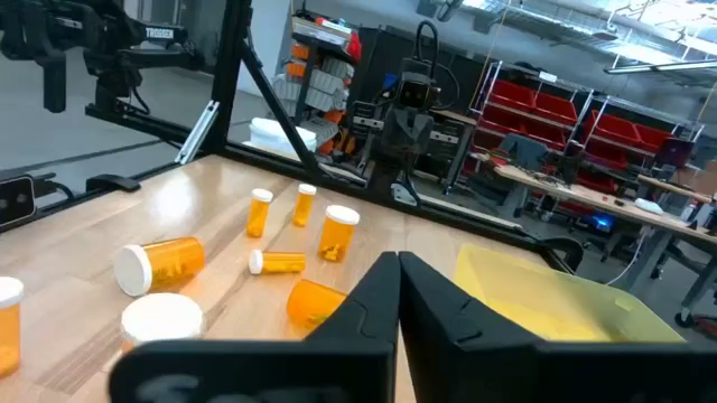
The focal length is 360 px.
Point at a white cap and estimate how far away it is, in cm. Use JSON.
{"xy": [340, 213], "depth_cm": 47.1}
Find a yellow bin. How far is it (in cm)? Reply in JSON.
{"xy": [568, 308], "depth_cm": 50.5}
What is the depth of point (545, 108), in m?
4.487
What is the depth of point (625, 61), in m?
4.529
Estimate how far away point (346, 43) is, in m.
2.681
